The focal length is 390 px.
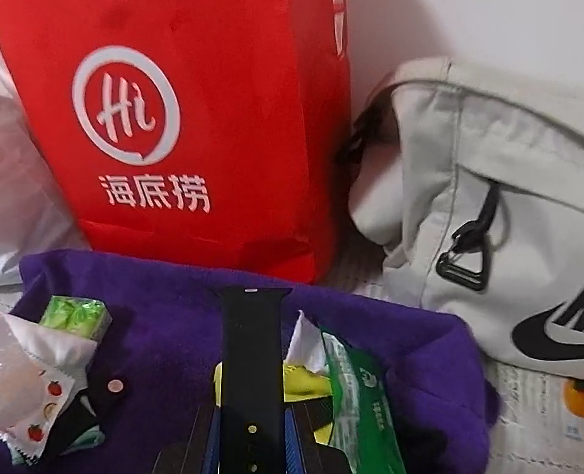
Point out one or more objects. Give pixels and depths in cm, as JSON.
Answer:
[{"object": "black watch strap", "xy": [251, 392], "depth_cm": 11.7}, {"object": "grey Nike bag", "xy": [560, 241], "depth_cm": 17.7}]

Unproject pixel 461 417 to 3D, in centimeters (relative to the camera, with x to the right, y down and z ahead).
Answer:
(8.9, 8.7, 16.9)

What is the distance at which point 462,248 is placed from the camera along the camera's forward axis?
211 mm

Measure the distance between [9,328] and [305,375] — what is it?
0.650 ft

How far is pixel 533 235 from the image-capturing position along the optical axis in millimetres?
185

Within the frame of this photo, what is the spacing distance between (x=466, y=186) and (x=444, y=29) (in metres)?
0.14

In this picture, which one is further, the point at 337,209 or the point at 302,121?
the point at 337,209

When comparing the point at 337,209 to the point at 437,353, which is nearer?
the point at 437,353

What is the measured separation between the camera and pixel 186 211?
261 millimetres

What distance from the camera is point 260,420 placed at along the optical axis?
0.11 metres

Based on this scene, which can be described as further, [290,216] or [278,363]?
[290,216]

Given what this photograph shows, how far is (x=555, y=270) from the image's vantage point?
0.594 ft

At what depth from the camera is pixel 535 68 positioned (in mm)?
243

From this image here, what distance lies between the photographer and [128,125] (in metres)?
0.23

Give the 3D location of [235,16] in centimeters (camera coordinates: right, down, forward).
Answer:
(-2.5, -11.2, 17.1)

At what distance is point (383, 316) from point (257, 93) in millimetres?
150

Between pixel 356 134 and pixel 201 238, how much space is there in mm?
137

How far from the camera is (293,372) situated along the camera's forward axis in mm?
189
